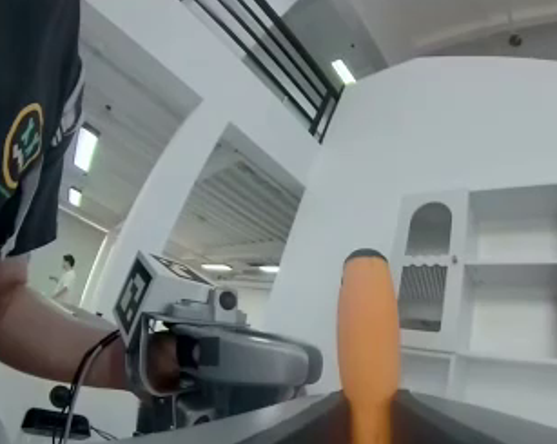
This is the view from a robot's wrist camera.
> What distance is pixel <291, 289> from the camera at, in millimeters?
1766 millimeters
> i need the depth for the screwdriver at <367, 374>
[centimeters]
9.2 centimeters
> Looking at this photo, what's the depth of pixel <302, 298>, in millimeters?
1652 millimeters
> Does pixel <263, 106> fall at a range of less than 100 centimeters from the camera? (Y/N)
N
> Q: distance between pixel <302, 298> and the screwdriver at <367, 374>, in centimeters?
161.5 centimeters
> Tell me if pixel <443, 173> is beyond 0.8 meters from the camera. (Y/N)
Y
